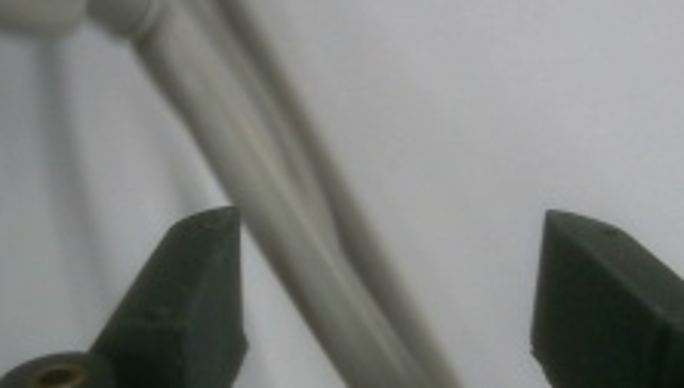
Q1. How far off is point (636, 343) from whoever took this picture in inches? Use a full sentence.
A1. Point (636, 343) lies at roughly 3.0 inches from the camera.

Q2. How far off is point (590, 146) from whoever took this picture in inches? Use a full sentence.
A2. Point (590, 146) lies at roughly 10.4 inches from the camera.

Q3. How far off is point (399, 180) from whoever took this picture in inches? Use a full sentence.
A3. Point (399, 180) lies at roughly 9.4 inches from the camera.

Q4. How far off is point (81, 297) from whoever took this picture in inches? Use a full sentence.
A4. Point (81, 297) lies at roughly 7.7 inches from the camera.

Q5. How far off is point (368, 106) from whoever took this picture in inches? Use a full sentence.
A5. Point (368, 106) lies at roughly 10.0 inches from the camera.

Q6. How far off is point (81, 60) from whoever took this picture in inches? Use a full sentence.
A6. Point (81, 60) lies at roughly 9.4 inches from the camera.

